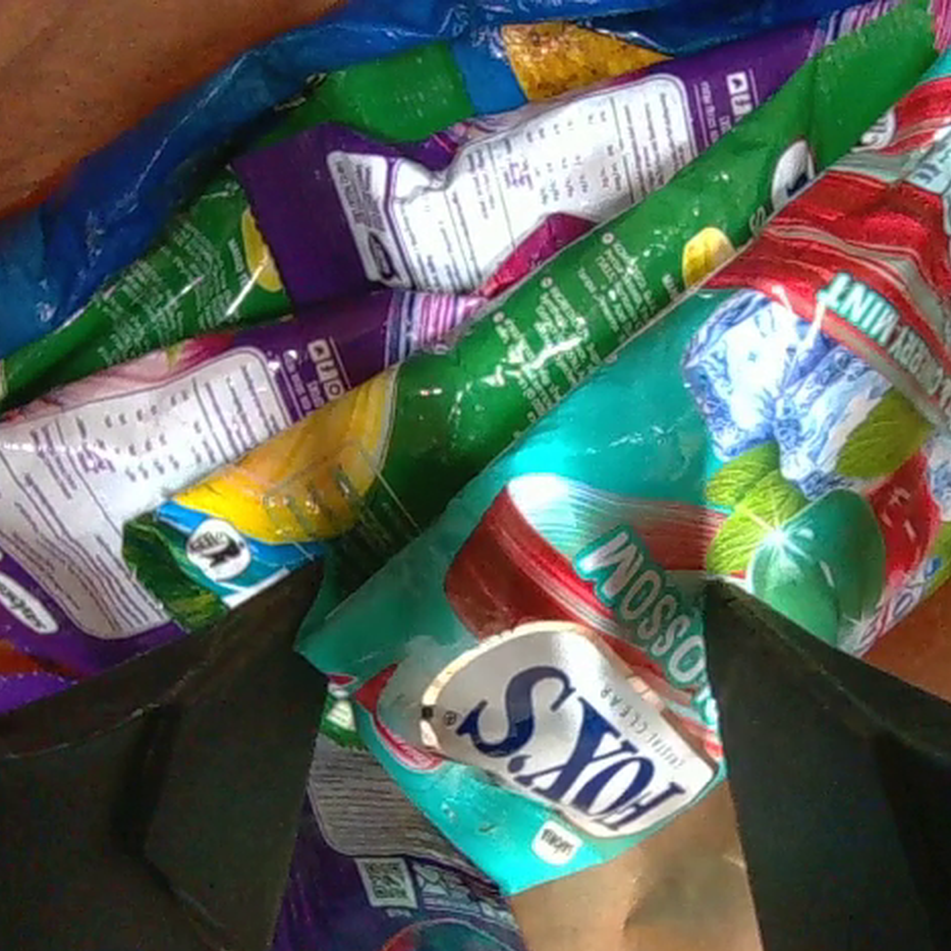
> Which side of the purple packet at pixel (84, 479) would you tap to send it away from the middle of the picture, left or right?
Right
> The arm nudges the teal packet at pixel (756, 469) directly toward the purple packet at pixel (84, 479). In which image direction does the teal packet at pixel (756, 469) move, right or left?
Left
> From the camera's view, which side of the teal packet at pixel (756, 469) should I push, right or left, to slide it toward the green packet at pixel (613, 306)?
Right
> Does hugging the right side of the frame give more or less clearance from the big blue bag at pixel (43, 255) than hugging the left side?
More
